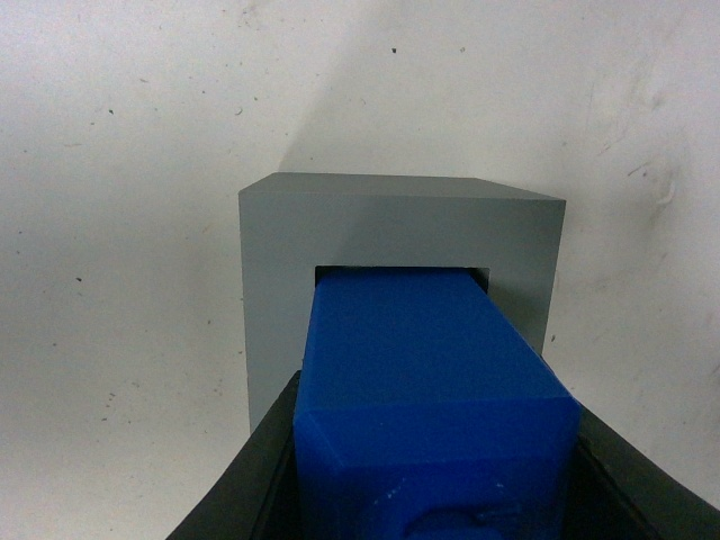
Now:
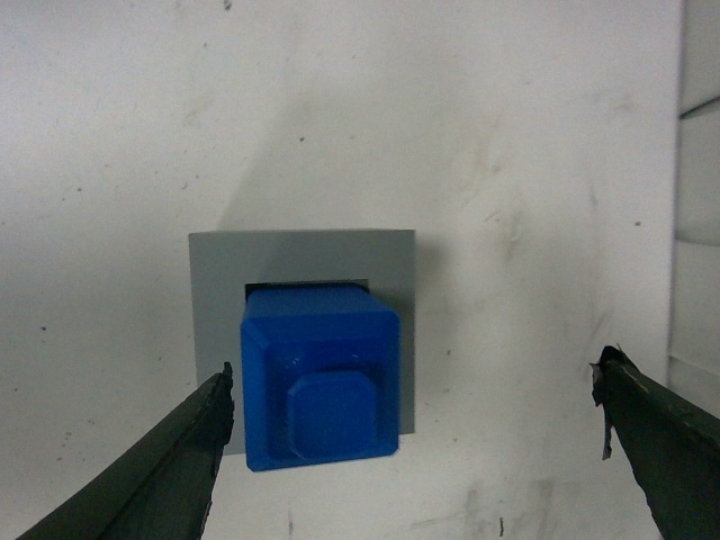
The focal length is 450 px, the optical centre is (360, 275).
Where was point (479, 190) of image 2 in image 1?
[628, 132]
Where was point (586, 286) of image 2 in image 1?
out of view
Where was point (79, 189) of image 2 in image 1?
[110, 111]
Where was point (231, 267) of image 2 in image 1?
[296, 241]
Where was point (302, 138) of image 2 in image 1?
[394, 49]
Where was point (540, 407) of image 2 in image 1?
[655, 409]
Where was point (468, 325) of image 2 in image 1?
[583, 307]
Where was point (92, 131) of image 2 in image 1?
[124, 32]
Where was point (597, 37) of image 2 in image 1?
out of view
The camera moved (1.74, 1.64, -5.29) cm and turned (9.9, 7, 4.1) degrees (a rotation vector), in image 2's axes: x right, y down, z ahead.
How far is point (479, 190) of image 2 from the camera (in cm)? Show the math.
Same point in image 1: (628, 132)
Lens distortion: small
With the camera's turn undone = (628, 132) rotated by (-9.9, -7, -4.1) degrees = (542, 205)
Parallax in x = 542 - 479 = 63 px
Pixels from centre = 542 - 360 = 182 px
Depth = (focal length * move right - pixels from centre * move ahead) / parallax = (450 * 1.74 - 182 * (-5.29)) / 63 = (783 - (-962.78)) / 63 = 1745.78 / 63 = 27.7 cm
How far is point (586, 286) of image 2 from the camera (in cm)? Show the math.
Same point in image 1: out of view, so can't triangulate
Estimated depth ~ 29.8 cm
